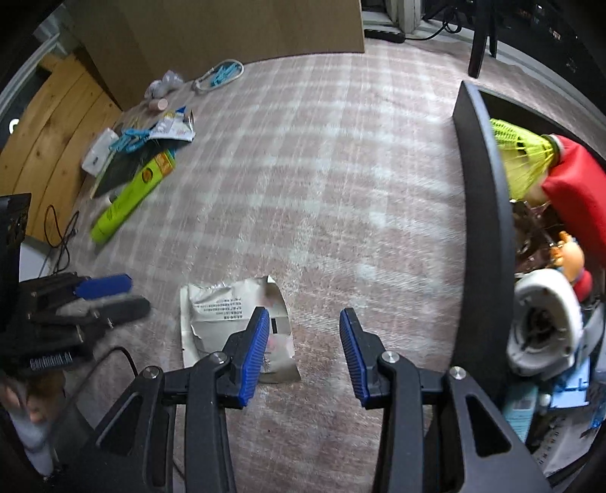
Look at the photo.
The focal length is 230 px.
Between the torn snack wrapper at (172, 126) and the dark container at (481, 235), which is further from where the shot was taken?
The torn snack wrapper is farther.

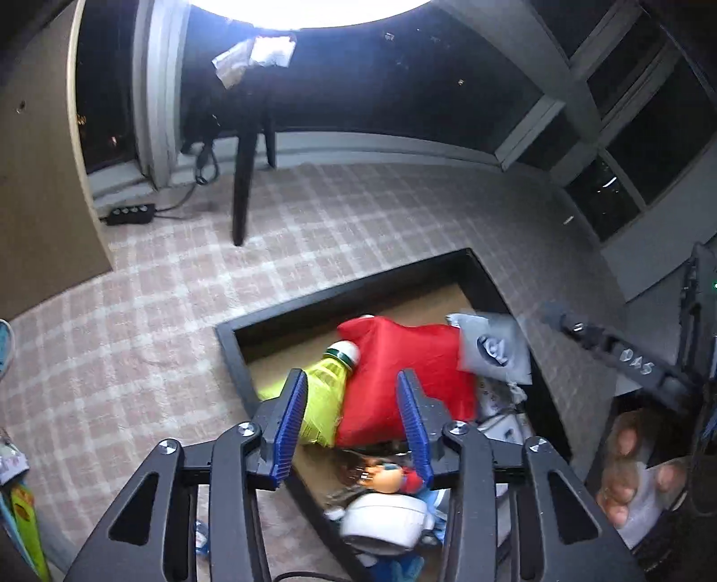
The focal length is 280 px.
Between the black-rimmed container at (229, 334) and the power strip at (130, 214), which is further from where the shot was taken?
The power strip is farther.

